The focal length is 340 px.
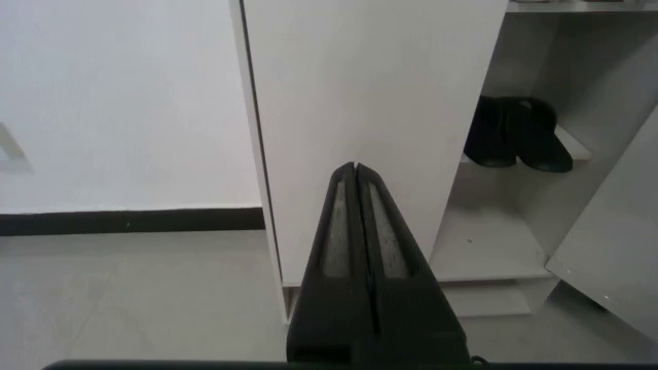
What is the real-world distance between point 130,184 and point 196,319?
0.326 meters

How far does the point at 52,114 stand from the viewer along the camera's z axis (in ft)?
2.051

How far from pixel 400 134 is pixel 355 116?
0.188 feet

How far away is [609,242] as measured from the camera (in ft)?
1.579

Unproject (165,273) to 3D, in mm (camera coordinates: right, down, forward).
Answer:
(-358, 183, 733)

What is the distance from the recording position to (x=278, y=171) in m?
0.391

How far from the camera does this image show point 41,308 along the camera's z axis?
67.6cm

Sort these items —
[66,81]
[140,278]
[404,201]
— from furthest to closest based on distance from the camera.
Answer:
[140,278], [66,81], [404,201]

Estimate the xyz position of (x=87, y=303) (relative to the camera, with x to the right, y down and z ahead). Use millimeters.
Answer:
(-492, 232, 683)

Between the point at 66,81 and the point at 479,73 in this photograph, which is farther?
the point at 66,81

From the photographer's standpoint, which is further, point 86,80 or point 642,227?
point 86,80

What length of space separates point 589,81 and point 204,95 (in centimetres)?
62.8

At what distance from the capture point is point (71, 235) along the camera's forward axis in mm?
806

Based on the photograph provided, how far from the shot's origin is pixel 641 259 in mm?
460

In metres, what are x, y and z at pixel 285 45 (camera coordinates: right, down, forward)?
(-0.039, -0.130, 0.303)

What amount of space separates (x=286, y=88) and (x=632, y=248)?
1.674ft

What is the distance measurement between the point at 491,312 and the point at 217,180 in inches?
24.74

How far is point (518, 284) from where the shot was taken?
69.5cm

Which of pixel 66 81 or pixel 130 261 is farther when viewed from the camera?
pixel 130 261

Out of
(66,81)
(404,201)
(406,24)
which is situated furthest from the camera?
(66,81)

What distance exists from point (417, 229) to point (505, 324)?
1.172 ft

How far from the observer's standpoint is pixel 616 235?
1.545ft

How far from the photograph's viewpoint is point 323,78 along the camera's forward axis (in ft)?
1.070
